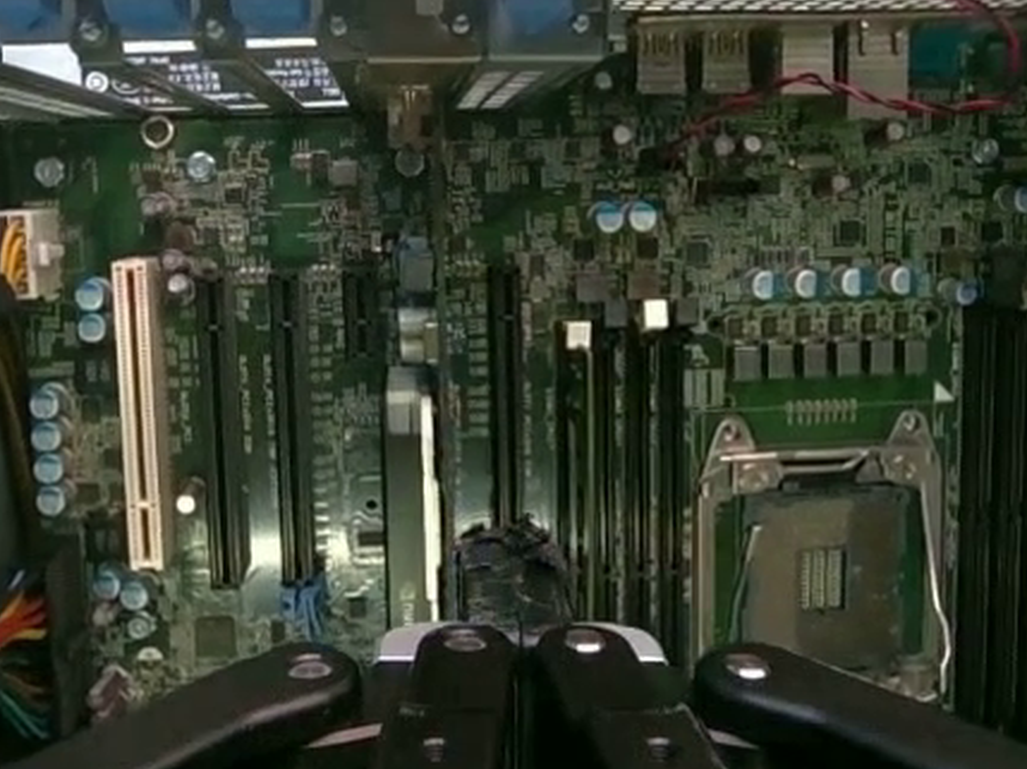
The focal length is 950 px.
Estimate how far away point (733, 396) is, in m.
0.279
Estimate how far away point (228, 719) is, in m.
0.089
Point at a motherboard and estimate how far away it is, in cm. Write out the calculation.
Location: (602, 353)
Edge pixels: (32, 376), (960, 357)
Span in the image = √((960 - 32)² + (376 - 357)²) = 928 px
Actual span ≈ 27.3 cm
Depth = focal length × actual span / span in the image = 950 × 27.3 / 928 = 27.9 cm
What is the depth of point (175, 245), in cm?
26.4
